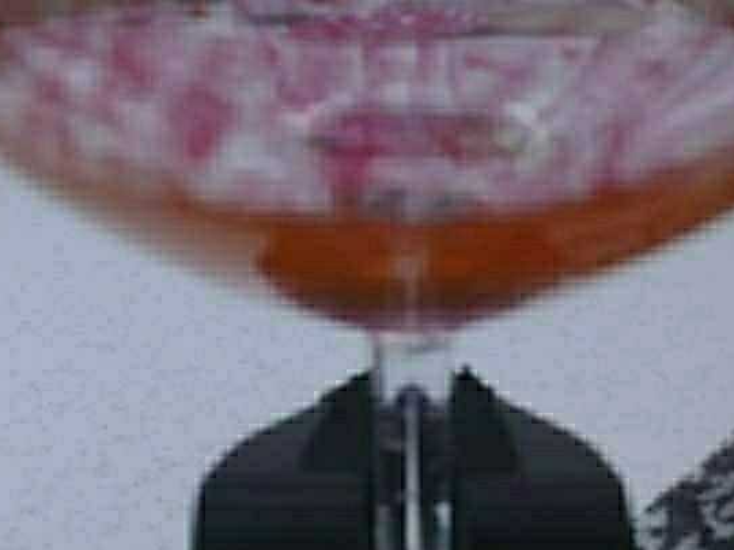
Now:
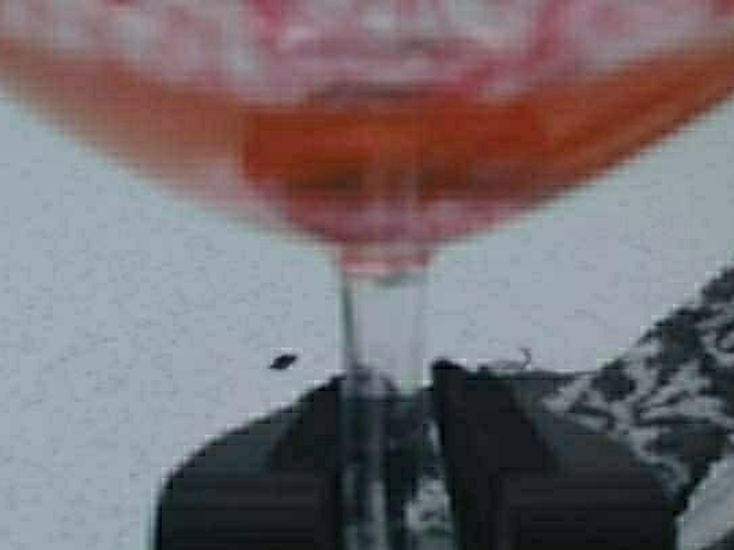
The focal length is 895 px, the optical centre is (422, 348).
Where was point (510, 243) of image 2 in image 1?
[536, 386]
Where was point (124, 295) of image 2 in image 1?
[193, 434]
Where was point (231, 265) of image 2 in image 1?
[286, 403]
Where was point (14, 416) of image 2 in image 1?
out of view
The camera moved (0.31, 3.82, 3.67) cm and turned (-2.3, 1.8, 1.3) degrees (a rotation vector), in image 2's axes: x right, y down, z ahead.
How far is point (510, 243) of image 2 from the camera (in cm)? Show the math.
Same point in image 1: (536, 386)
Lens distortion: small
With the camera's turn undone = (536, 386) rotated by (2.3, -1.8, -1.3) degrees = (508, 348)
Parallax in y = 348 - 243 = 105 px
Pixels from centre = 348 - 348 = 0 px
Depth = (focal length * move down - pixels from centre * move ahead) / parallax = (895 * 3.82 - 0 * 3.67) / 105 = (3418.9 - 0) / 105 = 3418.9 / 105 = 32.6 cm
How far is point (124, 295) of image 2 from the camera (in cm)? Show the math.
Same point in image 1: (193, 434)
Lens distortion: small
With the camera's turn undone = (193, 434) rotated by (2.3, -1.8, -1.3) degrees = (165, 404)
Parallax in y = 404 - 295 = 109 px
Pixels from centre = 404 - 348 = 56 px
Depth = (focal length * move down - pixels from centre * move ahead) / parallax = (895 * 3.82 - 56 * 3.67) / 109 = (3418.9 - 205.52) / 109 = 3213.38 / 109 = 29.5 cm
